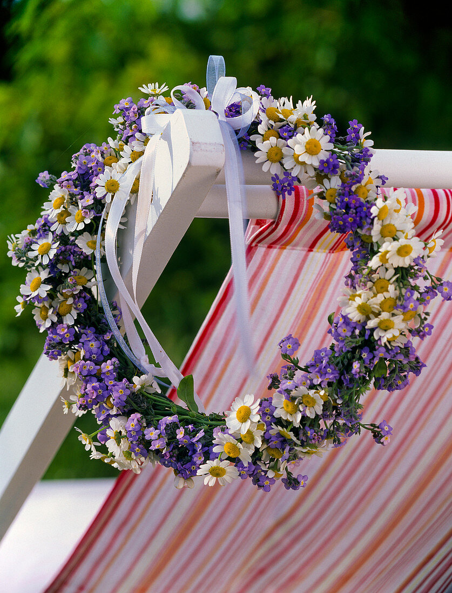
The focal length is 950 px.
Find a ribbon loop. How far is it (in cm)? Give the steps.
Position in the image: (214, 73)
Opposite edges: (209, 98), (218, 55)
Size in pixels = sqrt((218 - 209)^2 + (98 - 55)^2) = 44 px
Physical size ≈ 3.2 cm
Distance from the camera = focal length * physical size / size in pixels = 950 * 3.2 / 44 = 69.1 cm
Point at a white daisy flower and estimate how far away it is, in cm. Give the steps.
Position in the image: (314, 147)
Opposite edges: (309, 173), (317, 128)
Size in pixels = sqrt((317 - 309)^2 + (173 - 128)^2) = 46 px
Physical size ≈ 3.2 cm
Distance from the camera = focal length * physical size / size in pixels = 950 * 3.2 / 46 = 66.1 cm
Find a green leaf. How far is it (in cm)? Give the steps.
Position in the image: (188, 392)
Opposite edges: (184, 377), (191, 411)
Size in pixels = sqrt((191 - 184)^2 + (411 - 377)^2) = 35 px
Physical size ≈ 2.6 cm
Distance from the camera = focal length * physical size / size in pixels = 950 * 2.6 / 35 = 70.6 cm
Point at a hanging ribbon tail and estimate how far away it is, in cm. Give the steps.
Position in the image: (238, 241)
Opposite edges: (224, 122), (250, 374)
Size in pixels = sqrt((250 - 224)^2 + (374 - 122)^2) = 253 px
Physical size ≈ 16.7 cm
Distance from the camera = focal length * physical size / size in pixels = 950 * 16.7 / 253 = 62.7 cm
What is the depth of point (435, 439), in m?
0.877
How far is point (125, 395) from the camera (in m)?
0.692
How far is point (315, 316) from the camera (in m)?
0.863
